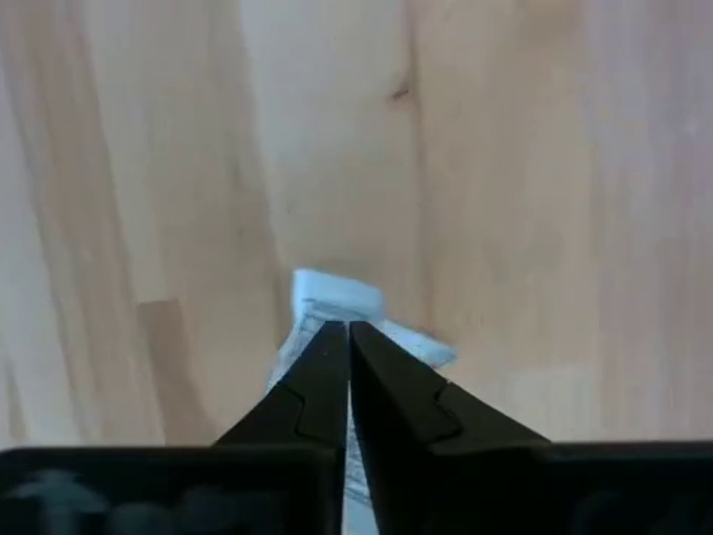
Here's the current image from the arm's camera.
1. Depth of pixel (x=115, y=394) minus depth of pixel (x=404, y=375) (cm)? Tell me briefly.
The depth gap between pixel (x=404, y=375) and the farther pixel (x=115, y=394) is 6.4 centimeters.
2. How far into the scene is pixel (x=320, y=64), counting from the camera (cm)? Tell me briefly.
Pixel (x=320, y=64) has a depth from the camera of 13.2 centimeters.
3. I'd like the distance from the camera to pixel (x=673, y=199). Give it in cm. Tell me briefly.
The distance from the camera to pixel (x=673, y=199) is 14.3 centimeters.
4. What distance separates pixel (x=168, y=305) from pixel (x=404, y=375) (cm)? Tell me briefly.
The direct distance between pixel (x=168, y=305) and pixel (x=404, y=375) works out to 8.8 centimeters.
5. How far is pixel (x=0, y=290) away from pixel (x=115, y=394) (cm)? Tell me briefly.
Straight-line distance, pixel (x=0, y=290) to pixel (x=115, y=394): 4.7 centimeters.
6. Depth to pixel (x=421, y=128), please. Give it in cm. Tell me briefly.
From the viewpoint of this photo, pixel (x=421, y=128) is 13.6 centimeters away.
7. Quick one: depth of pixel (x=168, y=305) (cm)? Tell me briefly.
The distance from the camera to pixel (x=168, y=305) is 14.0 centimeters.
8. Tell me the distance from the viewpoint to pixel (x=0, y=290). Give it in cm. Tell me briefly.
The distance from the camera to pixel (x=0, y=290) is 13.7 centimeters.
